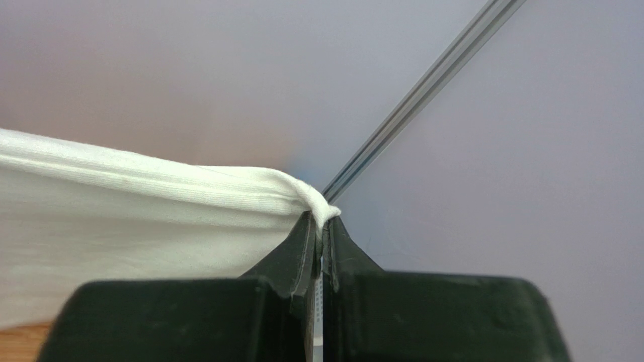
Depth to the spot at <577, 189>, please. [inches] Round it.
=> 14 in.
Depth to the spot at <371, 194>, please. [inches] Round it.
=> 27 in.
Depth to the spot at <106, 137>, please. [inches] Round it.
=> 25 in.
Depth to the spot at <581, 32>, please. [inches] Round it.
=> 15 in.
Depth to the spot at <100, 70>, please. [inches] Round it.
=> 21 in.
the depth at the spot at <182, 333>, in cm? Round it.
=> 3 cm.
